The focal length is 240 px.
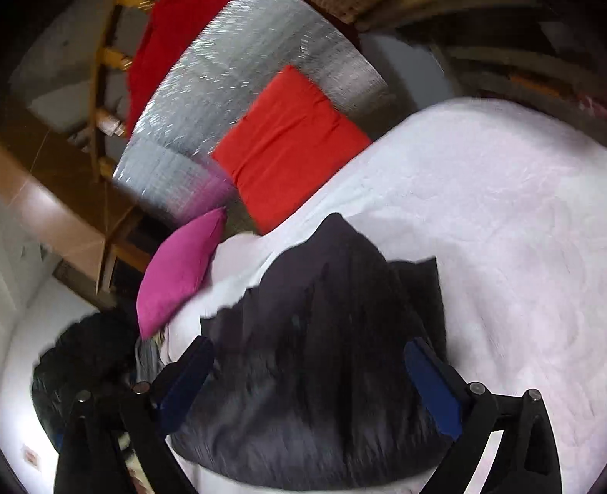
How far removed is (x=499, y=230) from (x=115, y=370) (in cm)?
100.9

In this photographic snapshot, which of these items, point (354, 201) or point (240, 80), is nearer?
point (354, 201)

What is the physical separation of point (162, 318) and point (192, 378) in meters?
0.638

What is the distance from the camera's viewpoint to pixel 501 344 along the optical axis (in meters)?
0.128

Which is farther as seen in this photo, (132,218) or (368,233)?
(132,218)

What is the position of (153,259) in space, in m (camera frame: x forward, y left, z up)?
(0.677, 0.498, -0.032)

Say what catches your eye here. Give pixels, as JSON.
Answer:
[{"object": "bedspread", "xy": [514, 247]}]

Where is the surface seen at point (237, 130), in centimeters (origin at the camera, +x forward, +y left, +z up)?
(67.4, 21.0, 37.6)

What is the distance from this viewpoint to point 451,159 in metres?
0.278

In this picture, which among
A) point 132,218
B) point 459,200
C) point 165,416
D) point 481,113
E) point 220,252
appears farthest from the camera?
point 132,218

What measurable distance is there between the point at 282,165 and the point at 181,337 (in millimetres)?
568

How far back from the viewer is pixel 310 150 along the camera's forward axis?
0.571 meters

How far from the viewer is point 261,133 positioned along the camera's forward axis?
634 mm

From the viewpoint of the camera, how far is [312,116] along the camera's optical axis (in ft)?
1.840

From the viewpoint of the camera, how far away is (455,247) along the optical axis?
0.211m

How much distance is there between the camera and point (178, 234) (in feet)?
2.201

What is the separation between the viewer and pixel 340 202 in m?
0.428

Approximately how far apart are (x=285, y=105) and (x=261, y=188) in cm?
25.3
